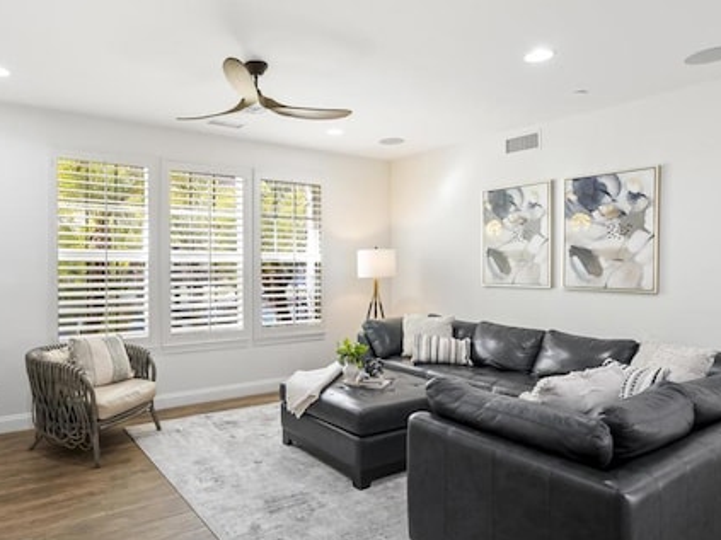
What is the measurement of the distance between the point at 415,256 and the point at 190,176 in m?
2.84

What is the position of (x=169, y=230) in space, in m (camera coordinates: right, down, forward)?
(-1.87, -0.38, 4.88)

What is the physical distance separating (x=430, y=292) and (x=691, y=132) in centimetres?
288

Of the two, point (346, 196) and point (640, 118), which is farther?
point (346, 196)

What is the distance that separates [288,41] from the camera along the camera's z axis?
10.3 feet

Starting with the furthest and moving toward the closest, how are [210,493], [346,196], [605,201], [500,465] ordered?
[346,196]
[605,201]
[210,493]
[500,465]

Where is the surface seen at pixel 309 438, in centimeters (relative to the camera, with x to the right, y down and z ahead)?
(-38, 121, 373)

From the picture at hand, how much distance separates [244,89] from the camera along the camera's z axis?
3067mm

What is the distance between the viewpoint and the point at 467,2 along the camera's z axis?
2814 mm

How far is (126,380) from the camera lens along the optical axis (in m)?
4.06

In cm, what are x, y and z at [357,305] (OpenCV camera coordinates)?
(-7, 44, 651)

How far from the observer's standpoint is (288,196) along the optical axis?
5834 mm

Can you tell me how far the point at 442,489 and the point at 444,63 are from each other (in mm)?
2717

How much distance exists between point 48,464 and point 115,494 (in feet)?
2.66

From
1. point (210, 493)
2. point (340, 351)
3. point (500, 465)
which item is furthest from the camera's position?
point (340, 351)

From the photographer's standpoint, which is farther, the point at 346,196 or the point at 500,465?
the point at 346,196

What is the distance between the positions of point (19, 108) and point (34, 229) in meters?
1.03

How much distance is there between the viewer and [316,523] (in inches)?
112

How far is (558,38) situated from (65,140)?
3.91 meters

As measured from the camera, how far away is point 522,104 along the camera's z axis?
4.63 meters

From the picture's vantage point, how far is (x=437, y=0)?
2778mm

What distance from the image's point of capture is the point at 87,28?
283cm

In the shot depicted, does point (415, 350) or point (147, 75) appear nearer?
point (147, 75)
